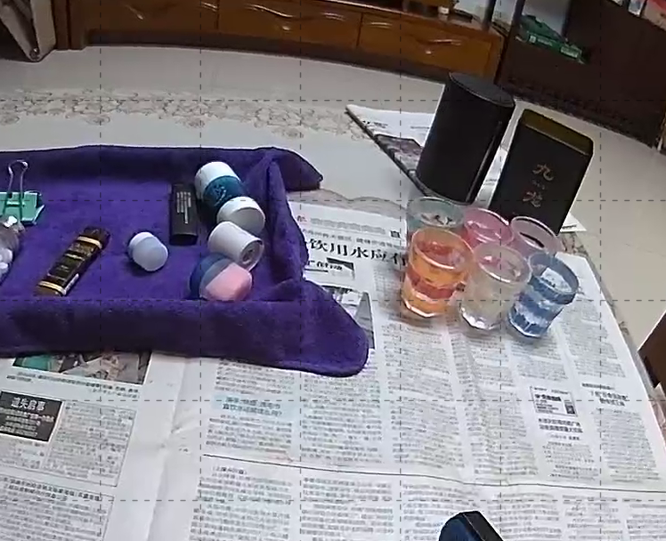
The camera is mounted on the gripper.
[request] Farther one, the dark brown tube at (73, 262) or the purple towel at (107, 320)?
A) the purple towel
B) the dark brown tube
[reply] B)
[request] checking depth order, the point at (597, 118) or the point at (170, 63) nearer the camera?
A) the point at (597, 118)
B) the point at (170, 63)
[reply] B)
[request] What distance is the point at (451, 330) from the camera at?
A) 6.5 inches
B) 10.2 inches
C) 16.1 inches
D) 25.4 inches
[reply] C)
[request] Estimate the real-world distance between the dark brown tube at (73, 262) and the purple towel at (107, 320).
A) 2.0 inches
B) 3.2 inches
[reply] B)
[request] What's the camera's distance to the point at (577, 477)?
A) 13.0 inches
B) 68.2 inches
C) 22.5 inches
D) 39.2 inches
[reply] A)
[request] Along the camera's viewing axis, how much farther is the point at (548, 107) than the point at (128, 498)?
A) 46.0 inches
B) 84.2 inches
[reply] B)
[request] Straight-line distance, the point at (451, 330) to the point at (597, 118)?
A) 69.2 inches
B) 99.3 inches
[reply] B)
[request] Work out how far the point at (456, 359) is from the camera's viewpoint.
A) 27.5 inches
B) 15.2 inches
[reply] B)
